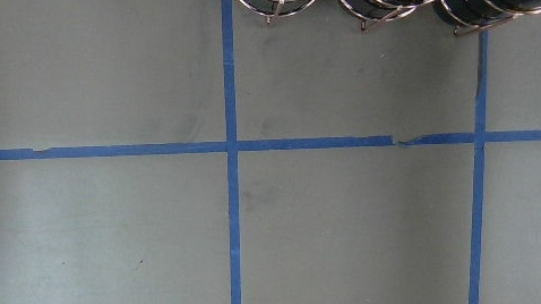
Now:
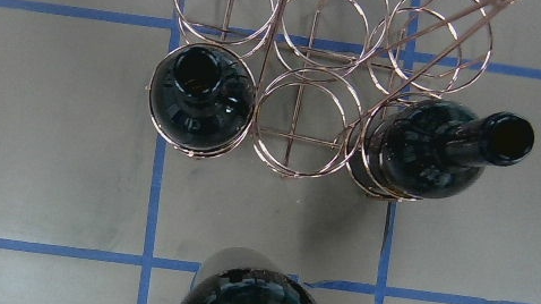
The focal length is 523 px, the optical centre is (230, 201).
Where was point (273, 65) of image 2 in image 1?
out of view
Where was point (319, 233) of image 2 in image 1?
[409, 86]
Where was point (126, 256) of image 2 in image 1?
[209, 145]
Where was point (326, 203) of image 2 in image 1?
[412, 53]
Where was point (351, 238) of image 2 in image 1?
[443, 87]
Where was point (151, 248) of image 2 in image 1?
[234, 132]
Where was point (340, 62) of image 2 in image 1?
out of view
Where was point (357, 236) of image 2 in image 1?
[449, 83]
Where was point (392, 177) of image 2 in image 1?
out of view
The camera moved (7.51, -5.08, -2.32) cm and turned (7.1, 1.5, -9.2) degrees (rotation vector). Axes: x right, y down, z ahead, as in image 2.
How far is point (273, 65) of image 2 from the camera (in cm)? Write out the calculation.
Match in image 1: out of view, so can't triangulate
Depth by eye ~ 52.2 cm
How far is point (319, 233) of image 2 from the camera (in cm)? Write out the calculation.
Match in image 1: (409, 86)
Lens distortion: small
Corrected for the turn = (409, 86) rotated by (-7.1, -1.5, 9.2) degrees = (402, 181)
Shift in x = 402 - 319 = 83 px
Pixels from centre = 402 - 230 = 172 px
Depth = (focal length * move right - pixels from centre * move ahead) / shift = (523 * 7.51 - 172 * (-2.32)) / 83 = (3927.73 - (-399.04)) / 83 = 4326.77 / 83 = 52.1 cm
